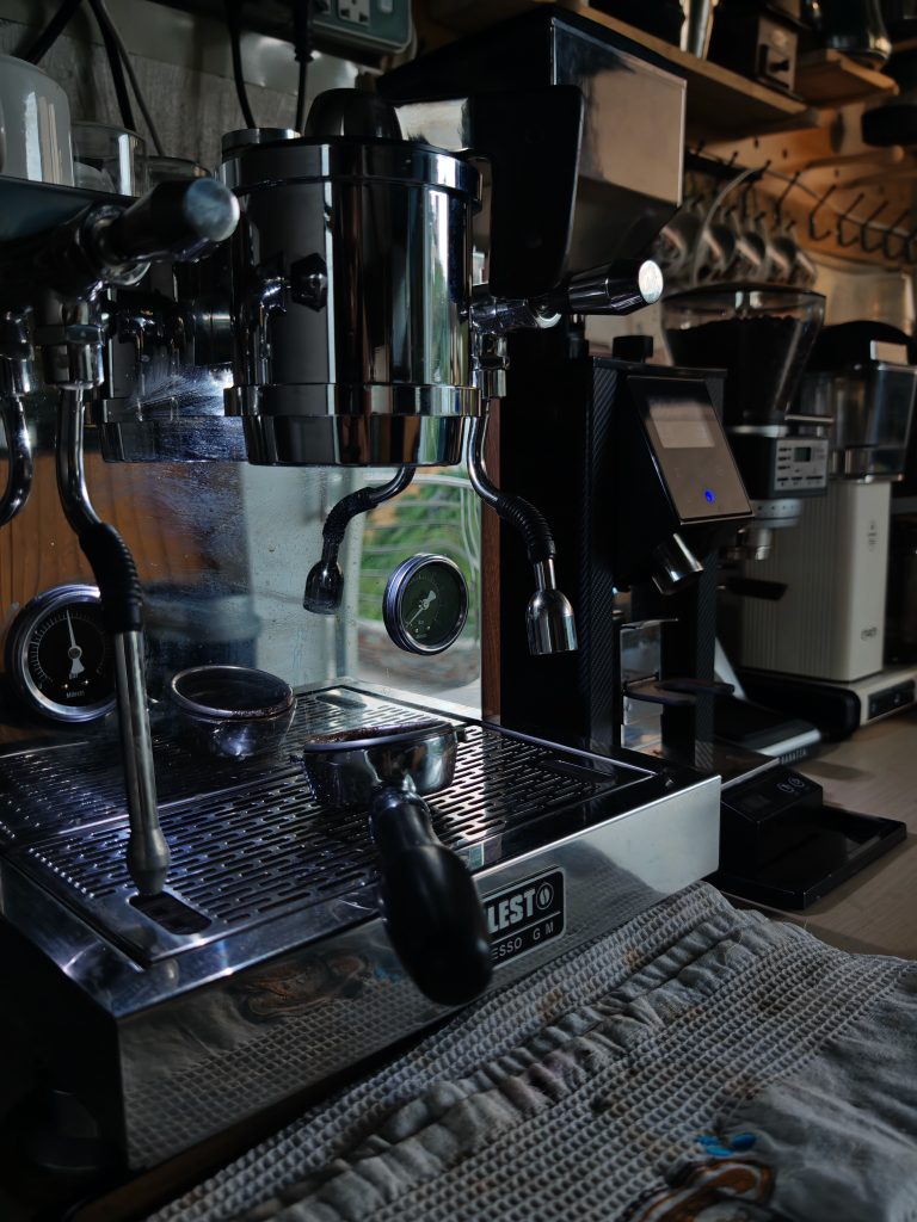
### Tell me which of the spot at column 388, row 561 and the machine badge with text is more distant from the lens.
spot at column 388, row 561

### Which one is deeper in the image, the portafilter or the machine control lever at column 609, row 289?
machine control lever

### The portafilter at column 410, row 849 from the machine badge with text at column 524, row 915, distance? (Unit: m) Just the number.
0.129

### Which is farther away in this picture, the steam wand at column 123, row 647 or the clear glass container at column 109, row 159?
clear glass container

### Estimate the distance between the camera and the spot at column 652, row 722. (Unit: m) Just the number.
1.051

